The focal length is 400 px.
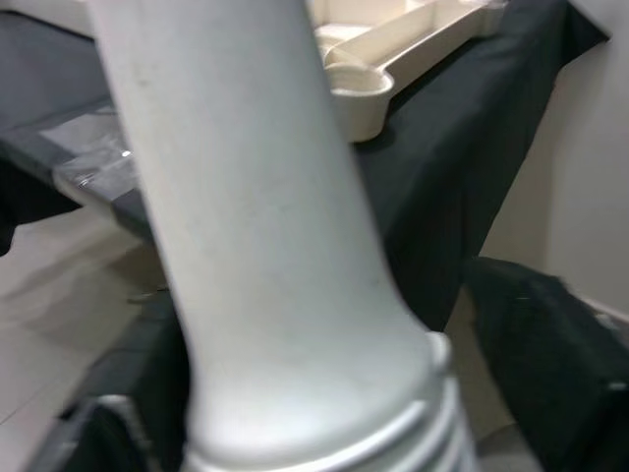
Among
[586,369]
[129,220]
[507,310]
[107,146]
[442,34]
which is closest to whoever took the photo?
[586,369]

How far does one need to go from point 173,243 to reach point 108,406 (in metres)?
0.026

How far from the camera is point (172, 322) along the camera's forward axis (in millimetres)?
75

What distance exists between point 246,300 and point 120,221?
0.197 metres

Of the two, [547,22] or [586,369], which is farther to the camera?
[547,22]

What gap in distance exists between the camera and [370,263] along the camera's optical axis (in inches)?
2.74

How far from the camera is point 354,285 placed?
0.218 ft

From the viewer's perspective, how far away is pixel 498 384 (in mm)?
81

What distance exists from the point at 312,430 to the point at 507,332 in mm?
45

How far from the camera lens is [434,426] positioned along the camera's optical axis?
6.6 centimetres

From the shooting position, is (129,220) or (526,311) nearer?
(526,311)

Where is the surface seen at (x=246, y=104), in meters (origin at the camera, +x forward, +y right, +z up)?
(0.058, -0.011, 0.019)

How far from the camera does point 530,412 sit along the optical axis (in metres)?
0.072

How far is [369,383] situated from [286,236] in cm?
2.7

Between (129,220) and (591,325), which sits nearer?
(591,325)

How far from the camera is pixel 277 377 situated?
6.3 cm

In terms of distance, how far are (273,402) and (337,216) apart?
0.031 m

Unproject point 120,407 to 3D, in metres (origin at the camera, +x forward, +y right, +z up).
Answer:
(0.061, -0.030, -0.026)

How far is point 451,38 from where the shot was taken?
0.429 m

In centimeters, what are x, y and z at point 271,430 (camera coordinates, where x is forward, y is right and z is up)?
(6.2, -0.7, -3.0)

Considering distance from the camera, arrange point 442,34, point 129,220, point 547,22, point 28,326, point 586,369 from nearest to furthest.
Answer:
point 586,369 → point 129,220 → point 442,34 → point 547,22 → point 28,326

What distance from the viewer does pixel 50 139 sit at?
278 mm

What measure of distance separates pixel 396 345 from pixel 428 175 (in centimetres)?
21.6
